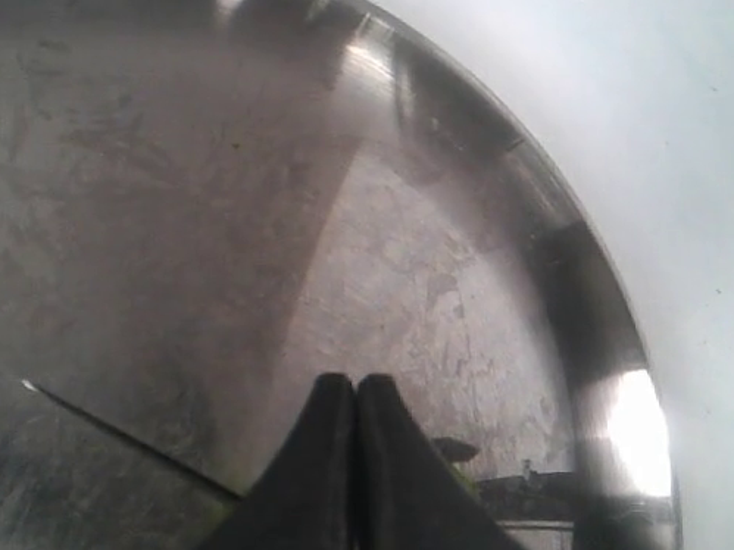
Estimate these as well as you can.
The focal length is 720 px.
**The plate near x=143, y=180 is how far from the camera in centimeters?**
around 14.8 cm

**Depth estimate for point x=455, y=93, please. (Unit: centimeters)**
around 19.3 cm

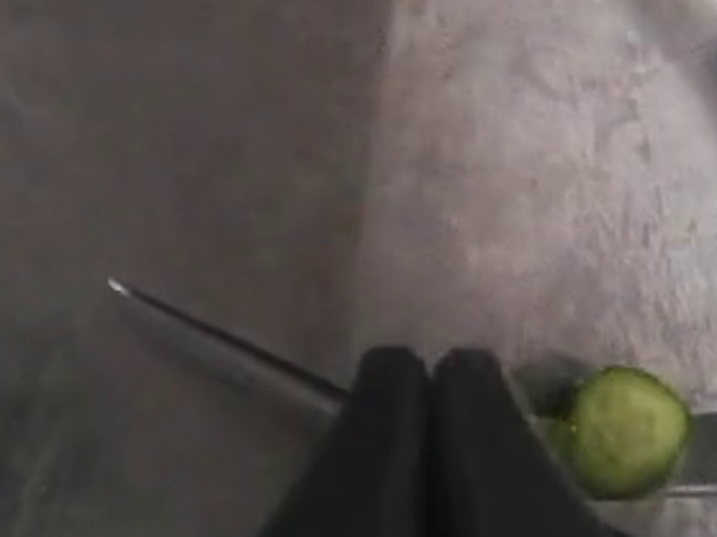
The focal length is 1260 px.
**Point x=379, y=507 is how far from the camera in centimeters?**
around 8.9 cm

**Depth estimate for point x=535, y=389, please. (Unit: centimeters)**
around 19.2 cm

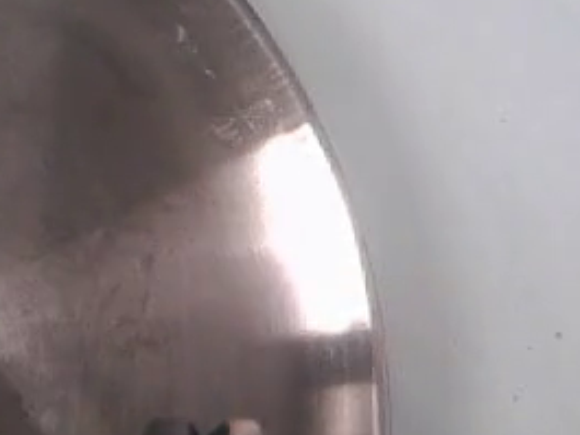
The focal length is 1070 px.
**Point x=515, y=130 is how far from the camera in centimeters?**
around 26.6 cm

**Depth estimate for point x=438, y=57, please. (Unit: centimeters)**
around 26.1 cm

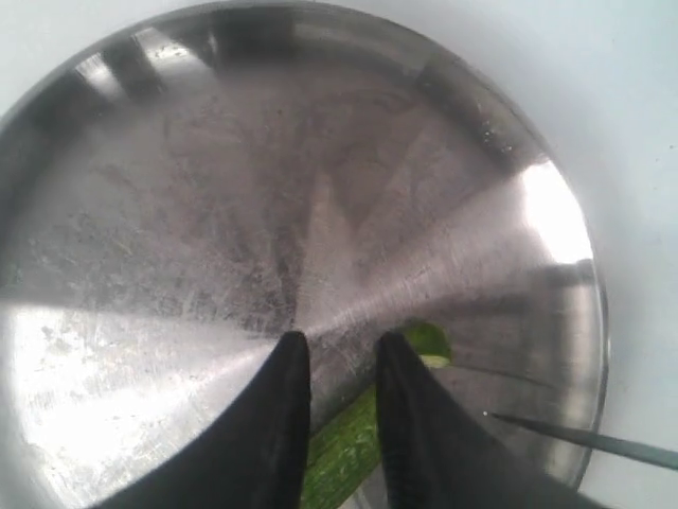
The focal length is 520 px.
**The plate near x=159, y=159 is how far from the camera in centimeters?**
around 20.4 cm

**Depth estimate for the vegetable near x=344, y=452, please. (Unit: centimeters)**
around 18.9 cm

